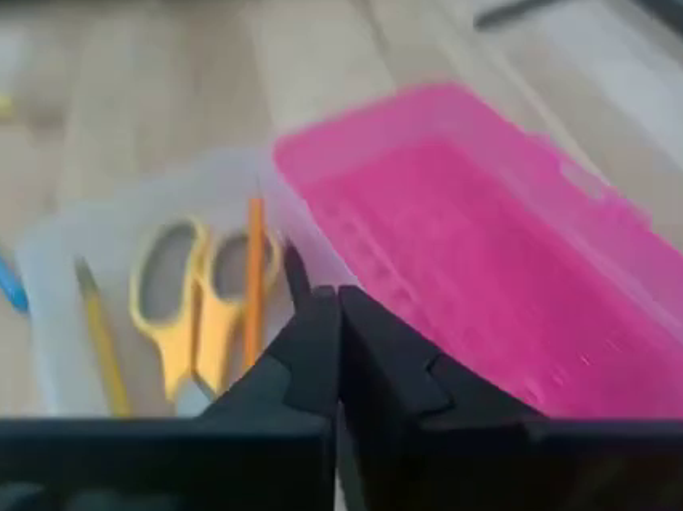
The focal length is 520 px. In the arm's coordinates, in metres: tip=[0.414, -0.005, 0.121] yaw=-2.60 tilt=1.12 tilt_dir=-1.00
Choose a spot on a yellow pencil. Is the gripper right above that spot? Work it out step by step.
Yellow pencil: at (98, 327)
Spot straight below the gripper: (335, 502)
Error right in the image ≈ -0.110 m
Error up in the image ≈ 0.075 m
Image right, in the arm's axes = (cos(yaw), sin(yaw)) = (cos(-2.60), sin(-2.60)) = (-0.857, -0.516)
Image up, in the arm's axes = (-sin(yaw), cos(yaw)) = (0.516, -0.857)
Move = error right × image right + error up × image up = -0.110 × (-0.857, -0.516) + 0.075 × (0.516, -0.857) = (0.133, -0.008) m
Target = tip + move = (0.414, -0.005) + (0.133, -0.008) = (0.547, -0.013) m
Length of the move = √(0.133² + (-0.008)²) = 0.133 m
Lined up (within 0.02 m)? 0.133 ≥ 0.02, so no
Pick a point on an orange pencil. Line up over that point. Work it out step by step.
Orange pencil: at (255, 205)
Spot straight below the gripper: (335, 502)
Error right in the image ≈ -0.035 m
Error up in the image ≈ 0.134 m
Image right, in the arm's axes = (cos(yaw), sin(yaw)) = (cos(-2.60), sin(-2.60)) = (-0.857, -0.516)
Image up, in the arm's axes = (-sin(yaw), cos(yaw)) = (0.516, -0.857)
Move = error right × image right + error up × image up = -0.035 × (-0.857, -0.516) + 0.134 × (0.516, -0.857) = (0.099, -0.097) m
Target = tip + move = (0.414, -0.005) + (0.099, -0.097) = (0.513, -0.102) m
Length of the move = √(0.099² + (-0.097)²) = 0.139 m
Lined up before moving (within 0.02 m)? 0.139 ≥ 0.02, so no
